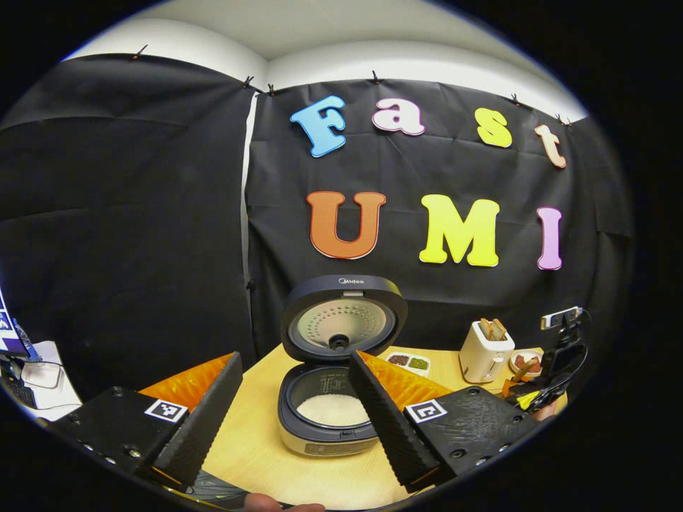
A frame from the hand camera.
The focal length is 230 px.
[request] Distance of pixel (318, 343) from the lens?
[reply] about 41 cm
[request] Pixel (302, 353) is it farther from camera than pixel (390, 232)? Answer yes or no.
[reply] no
[request] camera to pixel (386, 266) distance pls
[reply] about 85 cm
[request] Find the distance between pixel (314, 274) and the camera.
[reply] about 91 cm
